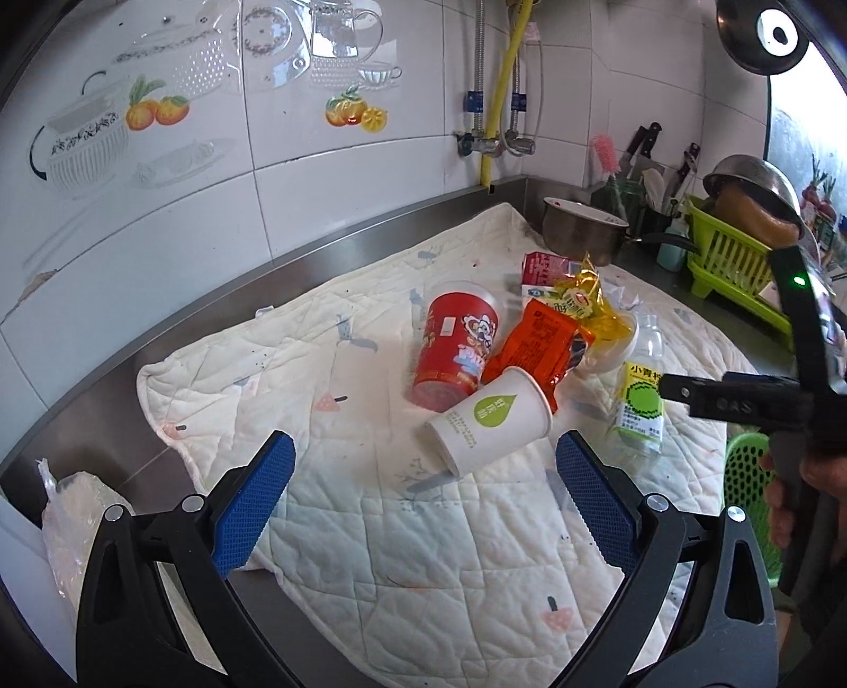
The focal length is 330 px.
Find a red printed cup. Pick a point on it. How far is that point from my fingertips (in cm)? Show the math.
Where the fingertips would meet: pixel (425, 427), depth ≈ 13.1 cm
Red printed cup: pixel (458, 344), depth ≈ 29.2 cm
Forward = object depth − fingertip depth = 29.2 − 13.1 = 16.1 cm
Right of the fingertips ≈ 2.9 cm
Down from the fingertips ≈ -3.3 cm
Distance = √(forward² + right² + down²) = √(16.1² + 2.9² + (-3.3)²) = 16.7 cm
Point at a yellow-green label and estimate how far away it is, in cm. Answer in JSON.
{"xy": [641, 403], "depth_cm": 25.3}
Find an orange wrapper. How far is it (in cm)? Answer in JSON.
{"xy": [540, 339], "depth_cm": 31.8}
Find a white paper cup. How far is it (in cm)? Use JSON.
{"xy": [490, 426], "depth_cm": 23.1}
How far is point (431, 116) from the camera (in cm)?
42.0
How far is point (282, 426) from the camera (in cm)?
28.8
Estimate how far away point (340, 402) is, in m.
0.319
